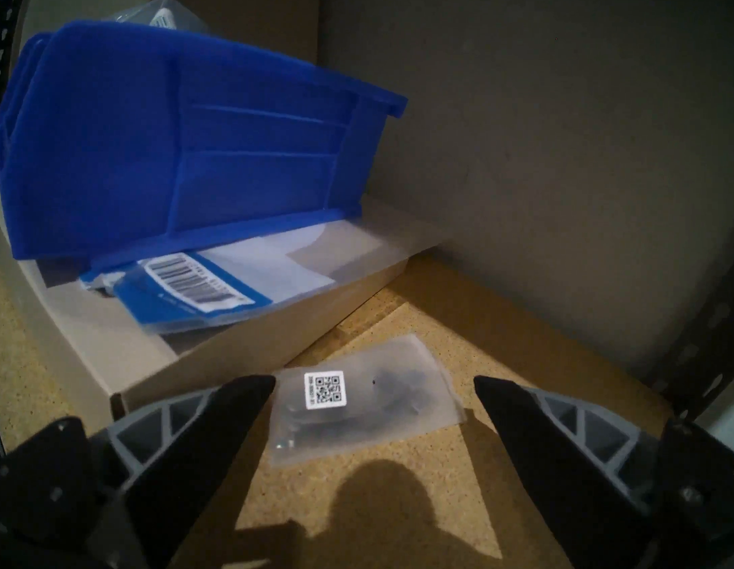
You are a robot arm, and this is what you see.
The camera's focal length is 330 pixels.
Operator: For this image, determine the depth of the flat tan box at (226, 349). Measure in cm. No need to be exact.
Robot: 11cm
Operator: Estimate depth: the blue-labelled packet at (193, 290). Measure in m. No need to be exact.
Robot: 0.10m
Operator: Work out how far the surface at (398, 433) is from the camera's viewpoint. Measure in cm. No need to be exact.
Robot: 14cm
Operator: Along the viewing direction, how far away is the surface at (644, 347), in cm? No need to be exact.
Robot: 23cm
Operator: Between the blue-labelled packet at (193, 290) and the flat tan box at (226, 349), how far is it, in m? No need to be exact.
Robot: 0.02m
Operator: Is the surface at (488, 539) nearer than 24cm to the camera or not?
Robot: yes
